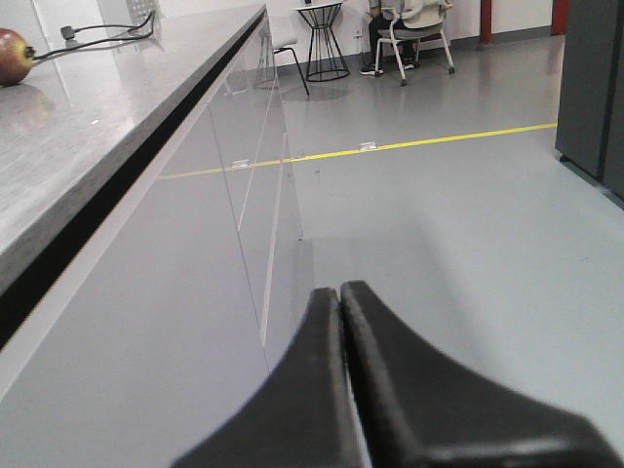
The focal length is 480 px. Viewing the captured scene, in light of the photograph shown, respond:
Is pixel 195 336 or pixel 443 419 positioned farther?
pixel 195 336

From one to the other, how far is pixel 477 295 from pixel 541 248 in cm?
36.7

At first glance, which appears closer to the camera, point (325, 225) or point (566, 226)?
point (566, 226)

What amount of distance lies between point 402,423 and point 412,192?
2220 mm

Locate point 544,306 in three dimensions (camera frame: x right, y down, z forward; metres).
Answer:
(0.712, 0.273, 1.426)

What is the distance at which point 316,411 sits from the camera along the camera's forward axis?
0.062 metres

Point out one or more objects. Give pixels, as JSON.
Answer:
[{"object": "counter", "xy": [87, 136]}, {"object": "red fruit", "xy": [11, 56]}, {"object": "cable", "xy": [104, 26]}, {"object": "seated person", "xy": [380, 24]}]

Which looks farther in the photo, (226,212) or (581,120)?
(581,120)

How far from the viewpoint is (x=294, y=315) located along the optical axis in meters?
1.308

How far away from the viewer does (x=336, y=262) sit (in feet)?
5.837

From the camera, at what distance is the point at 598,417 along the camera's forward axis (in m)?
1.079

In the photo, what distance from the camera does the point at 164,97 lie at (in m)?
0.536

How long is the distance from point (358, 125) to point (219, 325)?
9.157 ft

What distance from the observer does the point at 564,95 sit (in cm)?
215.9

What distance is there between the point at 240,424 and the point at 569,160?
250.6 cm

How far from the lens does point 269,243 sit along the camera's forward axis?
974 millimetres

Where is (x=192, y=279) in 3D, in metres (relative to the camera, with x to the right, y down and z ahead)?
(-0.119, 0.071, 0.523)

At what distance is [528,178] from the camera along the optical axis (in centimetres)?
217.5
